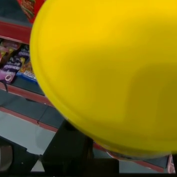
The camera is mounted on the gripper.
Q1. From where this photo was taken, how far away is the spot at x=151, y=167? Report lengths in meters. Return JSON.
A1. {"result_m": 0.927}

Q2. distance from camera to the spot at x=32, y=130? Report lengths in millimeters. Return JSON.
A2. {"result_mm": 1263}

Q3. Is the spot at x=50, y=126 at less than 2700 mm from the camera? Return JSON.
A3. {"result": true}

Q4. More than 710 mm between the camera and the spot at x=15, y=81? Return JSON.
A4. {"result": true}

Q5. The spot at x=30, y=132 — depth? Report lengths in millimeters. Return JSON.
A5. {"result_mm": 1264}

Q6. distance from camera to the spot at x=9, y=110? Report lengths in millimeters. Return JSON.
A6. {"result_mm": 1297}

